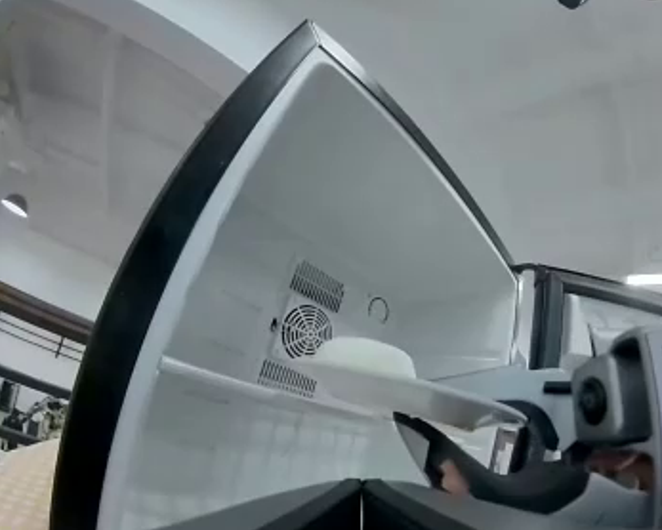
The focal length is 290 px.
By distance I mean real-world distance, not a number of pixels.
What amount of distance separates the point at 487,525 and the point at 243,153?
7.35 inches

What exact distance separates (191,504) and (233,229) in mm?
331

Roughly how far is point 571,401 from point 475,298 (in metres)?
0.306

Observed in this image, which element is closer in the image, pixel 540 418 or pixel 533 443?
pixel 540 418

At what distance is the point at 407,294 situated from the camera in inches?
18.73

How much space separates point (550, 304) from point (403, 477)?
0.314 m

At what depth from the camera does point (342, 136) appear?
26.4 centimetres

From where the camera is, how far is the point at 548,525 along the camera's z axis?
4.4 cm

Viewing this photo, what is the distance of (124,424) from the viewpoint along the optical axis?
0.307ft

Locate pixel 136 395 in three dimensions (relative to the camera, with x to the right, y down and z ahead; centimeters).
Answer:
(-8.3, 5.0, 10.0)

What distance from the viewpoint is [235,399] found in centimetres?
31.1

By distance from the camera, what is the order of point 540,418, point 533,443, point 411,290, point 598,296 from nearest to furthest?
point 540,418
point 533,443
point 598,296
point 411,290

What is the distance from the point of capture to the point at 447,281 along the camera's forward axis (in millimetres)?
413

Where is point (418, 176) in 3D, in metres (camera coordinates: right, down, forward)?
(0.083, -0.088, 0.278)

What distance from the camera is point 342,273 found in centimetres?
44.2

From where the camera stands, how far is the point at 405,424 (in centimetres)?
13.2

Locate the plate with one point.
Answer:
[359,378]

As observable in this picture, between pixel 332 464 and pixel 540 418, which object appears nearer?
pixel 540 418
